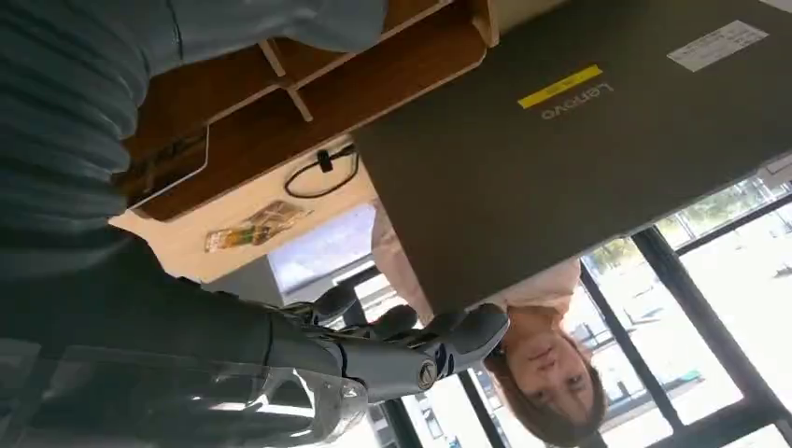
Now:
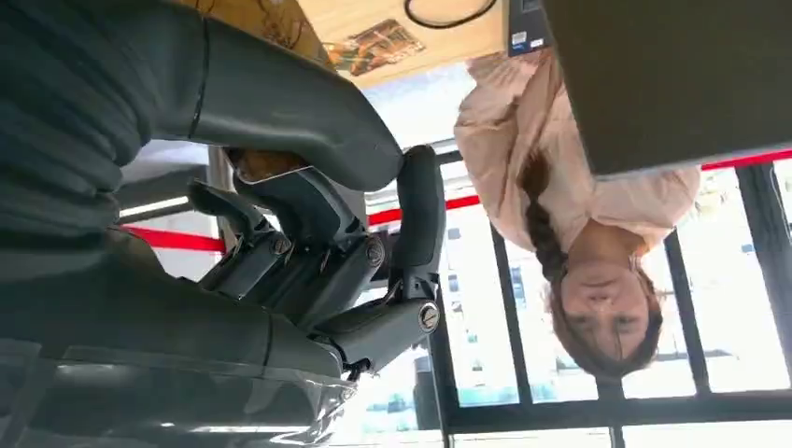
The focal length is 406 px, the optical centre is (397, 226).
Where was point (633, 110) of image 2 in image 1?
[450, 264]
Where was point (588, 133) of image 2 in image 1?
[425, 288]
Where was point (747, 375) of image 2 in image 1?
[706, 397]
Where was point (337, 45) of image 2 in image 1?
[235, 228]
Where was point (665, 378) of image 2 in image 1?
[642, 425]
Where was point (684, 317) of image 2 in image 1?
[632, 359]
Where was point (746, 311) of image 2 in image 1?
[678, 336]
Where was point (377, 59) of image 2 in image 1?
[274, 229]
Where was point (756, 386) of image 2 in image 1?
[718, 406]
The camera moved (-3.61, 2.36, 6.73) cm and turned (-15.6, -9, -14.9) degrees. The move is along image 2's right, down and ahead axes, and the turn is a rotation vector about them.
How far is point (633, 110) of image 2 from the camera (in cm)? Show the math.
In image 1: (450, 264)
Lens distortion: small
Corrected for the turn = (450, 264) rotated by (15.6, 9, 14.9) degrees = (520, 175)
Parallax in x = 520 - 633 = -113 px
Pixels from centre = 520 - 397 = 123 px
Depth = (focal length × move right - pixels from centre × move ahead) / parallax = (406 × (-3.61) - 123 × 6.73) / (-113) = (-1465.66 - 827.79) / (-113) = -2293.45 / (-113) = 20.3 cm
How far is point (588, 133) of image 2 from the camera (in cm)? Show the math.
In image 1: (425, 288)
Lens distortion: small
Corrected for the turn = (425, 288) rotated by (15.6, 9, 14.9) degrees = (487, 192)
Parallax in x = 487 - 588 = -101 px
Pixels from centre = 487 - 397 = 90 px
Depth = (focal length × move right - pixels from centre × move ahead) / parallax = (406 × (-3.61) - 90 × 6.73) / (-101) = (-1465.66 - 605.7) / (-101) = -2071.36 / (-101) = 20.5 cm
